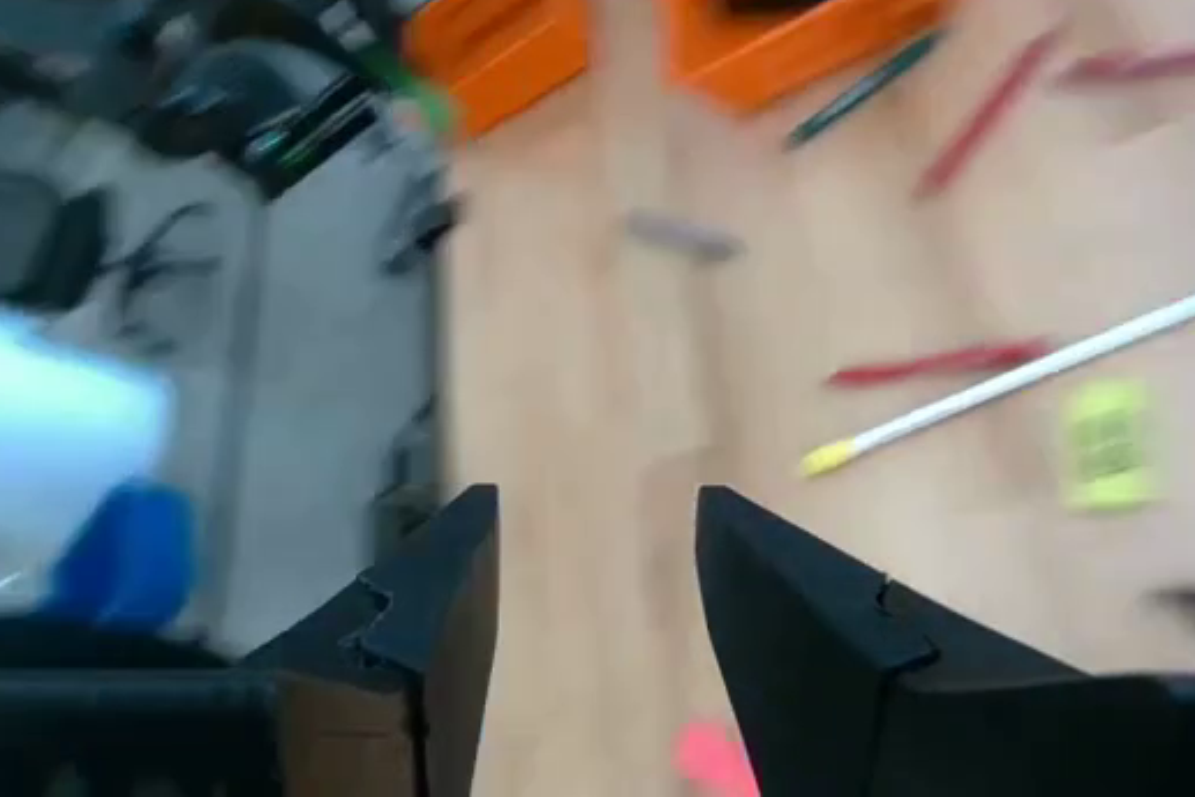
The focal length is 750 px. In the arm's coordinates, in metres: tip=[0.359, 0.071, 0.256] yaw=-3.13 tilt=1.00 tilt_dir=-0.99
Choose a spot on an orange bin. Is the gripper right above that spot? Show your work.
Orange bin: at (743, 58)
Where the gripper would land: (987, 652)
Offset right in the image ≈ -0.037 m
Offset up in the image ≈ 0.290 m
Image right, in the arm's axes = (cos(yaw), sin(yaw)) = (cos(-3.13), sin(-3.13)) = (-1.000, -0.012)
Image up, in the arm's axes = (-sin(yaw), cos(yaw)) = (0.012, -1.000)
Move = offset right * image right + offset up * image up = -0.037 * (-1.000, -0.012) + 0.290 * (0.012, -1.000) = (0.040, -0.290) m
New position = tip + move = (0.359, 0.071) + (0.040, -0.290) = (0.399, -0.219) m
Length of the move = sqrt(0.040^2 + (-0.290)^2) = 0.293 m
Lined up (within 0.02 m)? 0.293 >= 0.02, so no
